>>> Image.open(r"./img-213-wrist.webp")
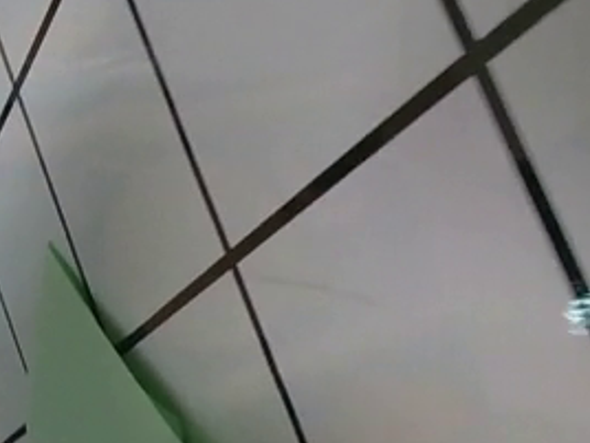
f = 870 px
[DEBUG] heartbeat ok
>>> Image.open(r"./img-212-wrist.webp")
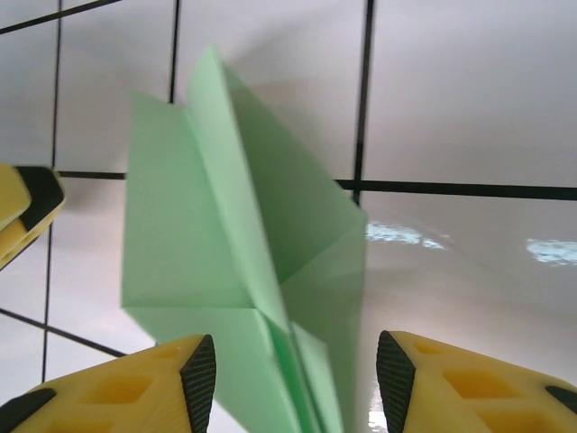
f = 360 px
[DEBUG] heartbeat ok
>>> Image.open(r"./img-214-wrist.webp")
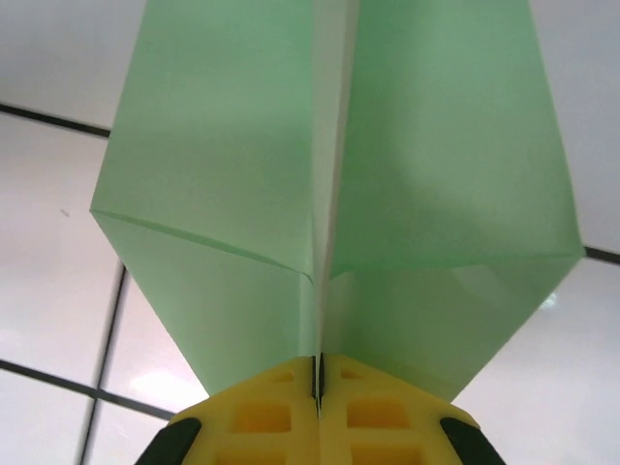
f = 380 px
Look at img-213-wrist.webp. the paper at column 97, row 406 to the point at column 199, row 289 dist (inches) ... 4
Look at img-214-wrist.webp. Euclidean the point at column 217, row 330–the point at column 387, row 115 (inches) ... 3
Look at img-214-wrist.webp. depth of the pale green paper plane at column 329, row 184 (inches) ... 5
